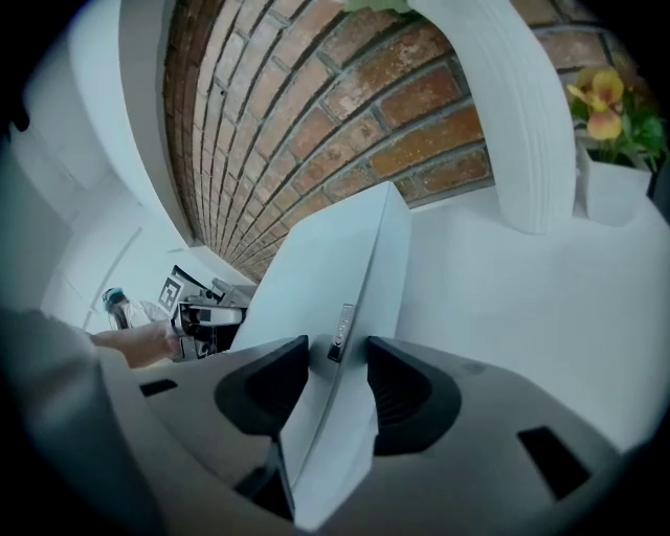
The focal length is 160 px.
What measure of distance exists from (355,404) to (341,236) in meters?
0.146

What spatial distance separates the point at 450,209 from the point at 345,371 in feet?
0.838

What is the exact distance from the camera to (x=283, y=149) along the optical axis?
284 millimetres

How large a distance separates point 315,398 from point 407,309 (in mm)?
133

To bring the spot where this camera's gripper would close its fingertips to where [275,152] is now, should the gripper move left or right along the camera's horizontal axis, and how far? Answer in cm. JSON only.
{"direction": "left", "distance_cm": 12.6}

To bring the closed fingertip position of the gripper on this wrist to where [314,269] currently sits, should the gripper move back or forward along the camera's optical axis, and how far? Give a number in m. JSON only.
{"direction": "forward", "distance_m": 0.045}

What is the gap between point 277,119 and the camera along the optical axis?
230 millimetres

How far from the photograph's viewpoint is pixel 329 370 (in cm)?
10.2

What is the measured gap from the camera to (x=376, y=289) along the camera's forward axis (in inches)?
4.78

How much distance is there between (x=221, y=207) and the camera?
24.96 inches

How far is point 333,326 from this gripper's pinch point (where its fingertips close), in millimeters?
11

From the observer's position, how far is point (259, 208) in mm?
507

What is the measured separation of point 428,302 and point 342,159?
0.269 m

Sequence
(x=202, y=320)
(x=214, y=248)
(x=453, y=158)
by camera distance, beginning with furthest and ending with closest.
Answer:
1. (x=214, y=248)
2. (x=202, y=320)
3. (x=453, y=158)

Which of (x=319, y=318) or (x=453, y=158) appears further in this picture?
(x=453, y=158)

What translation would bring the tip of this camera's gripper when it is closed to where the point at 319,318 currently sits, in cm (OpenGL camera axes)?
(-0.6, 0.8, -1.8)

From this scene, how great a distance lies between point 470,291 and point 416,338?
0.074m

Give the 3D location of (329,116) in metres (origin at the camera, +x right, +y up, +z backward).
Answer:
(-0.011, 0.236, -0.202)

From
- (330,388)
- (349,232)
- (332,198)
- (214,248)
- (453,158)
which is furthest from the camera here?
(214,248)

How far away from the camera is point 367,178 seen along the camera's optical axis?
0.889 ft

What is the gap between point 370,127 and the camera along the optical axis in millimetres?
196

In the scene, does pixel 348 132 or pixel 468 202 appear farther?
pixel 348 132

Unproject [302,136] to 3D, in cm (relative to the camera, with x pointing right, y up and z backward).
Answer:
(-6.4, 23.6, -24.8)

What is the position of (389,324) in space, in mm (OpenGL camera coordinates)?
(46, -53, -128)

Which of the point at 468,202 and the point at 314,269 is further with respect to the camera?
the point at 468,202

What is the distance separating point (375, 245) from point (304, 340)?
0.093 m

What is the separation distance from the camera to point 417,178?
0.230 metres
